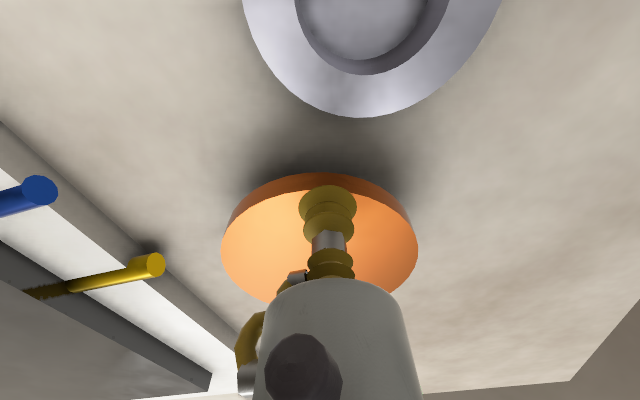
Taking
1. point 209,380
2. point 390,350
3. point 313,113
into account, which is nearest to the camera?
point 390,350

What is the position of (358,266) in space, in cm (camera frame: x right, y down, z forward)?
(2.0, 3.5, 14.6)

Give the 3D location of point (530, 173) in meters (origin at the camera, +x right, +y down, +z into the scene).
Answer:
(0.115, -0.015, 0.154)

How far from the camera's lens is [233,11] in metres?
0.10

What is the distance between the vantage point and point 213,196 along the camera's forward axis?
164 millimetres

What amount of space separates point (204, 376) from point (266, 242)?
9.76 inches

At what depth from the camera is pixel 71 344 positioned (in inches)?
8.44

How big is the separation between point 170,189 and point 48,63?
0.237 feet

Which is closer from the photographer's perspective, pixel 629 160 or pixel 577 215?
pixel 629 160

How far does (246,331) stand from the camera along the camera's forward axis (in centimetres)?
8.4

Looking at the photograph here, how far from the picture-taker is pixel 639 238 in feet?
0.62

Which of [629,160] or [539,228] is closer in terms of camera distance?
[629,160]

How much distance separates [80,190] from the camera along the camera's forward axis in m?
0.16

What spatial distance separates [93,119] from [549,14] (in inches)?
7.78

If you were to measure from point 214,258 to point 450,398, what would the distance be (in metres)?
1.55

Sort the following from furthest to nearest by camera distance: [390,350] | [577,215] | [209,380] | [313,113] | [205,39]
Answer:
[209,380] → [577,215] → [313,113] → [205,39] → [390,350]

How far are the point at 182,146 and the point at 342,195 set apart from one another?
0.09 meters

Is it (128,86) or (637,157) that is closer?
(128,86)

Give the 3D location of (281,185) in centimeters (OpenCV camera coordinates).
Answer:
(-1.6, -0.6, 11.9)

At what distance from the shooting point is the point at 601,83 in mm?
122

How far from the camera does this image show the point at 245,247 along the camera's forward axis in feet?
0.45

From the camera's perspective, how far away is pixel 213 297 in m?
0.24

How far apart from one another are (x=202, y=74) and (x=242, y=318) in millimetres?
218
